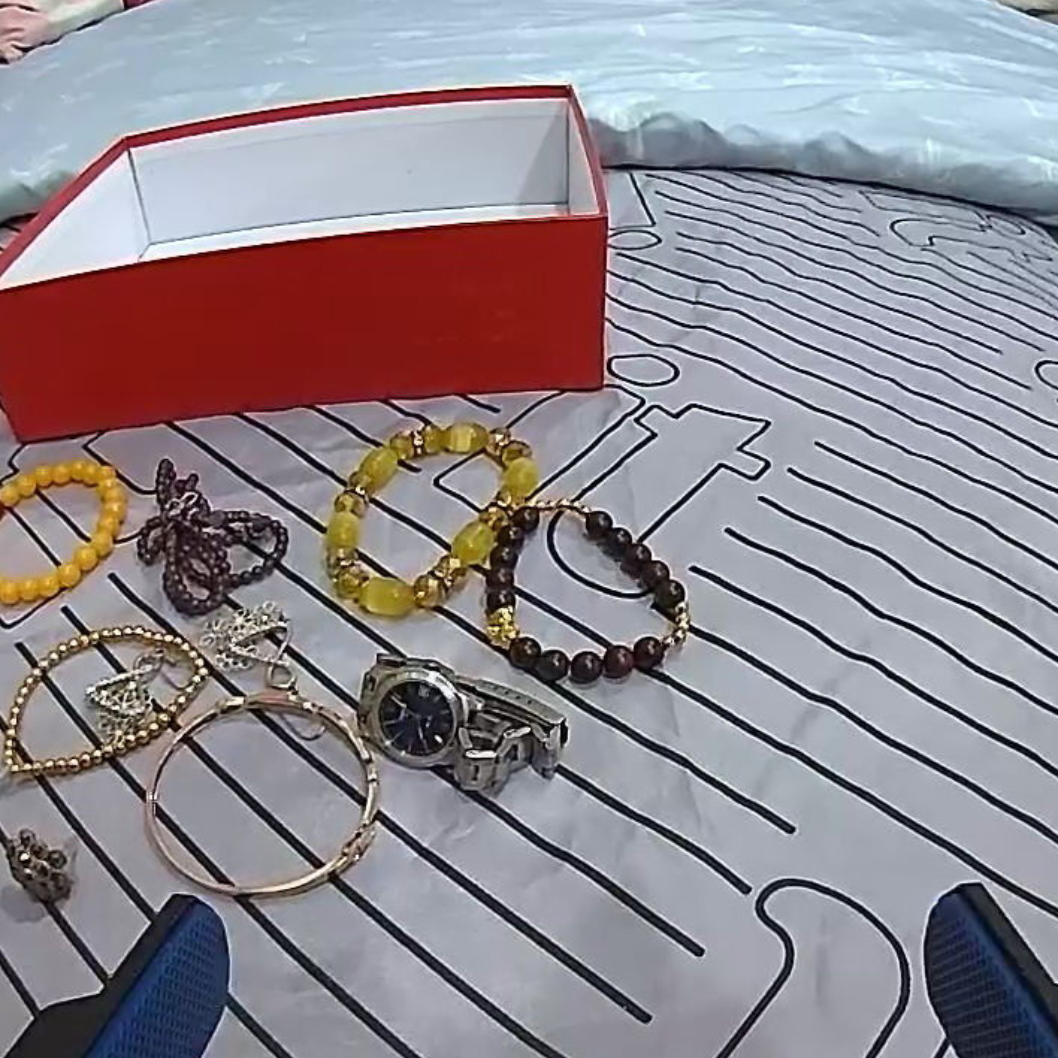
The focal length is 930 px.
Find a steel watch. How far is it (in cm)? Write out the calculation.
Pixel: (461, 728)
Opposite edges: (357, 693), (558, 762)
Apparent size = √((558 − 357)² + (762 − 693)²) = 213 px
True size ≈ 5.1 cm
Depth = focal length × true size ÷ apparent size = 930 × 5.1 ÷ 213 = 22.3 cm
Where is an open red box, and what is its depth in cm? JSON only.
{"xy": [307, 323], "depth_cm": 28.6}
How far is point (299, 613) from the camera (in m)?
0.252
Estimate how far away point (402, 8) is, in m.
0.668
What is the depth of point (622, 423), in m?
0.304
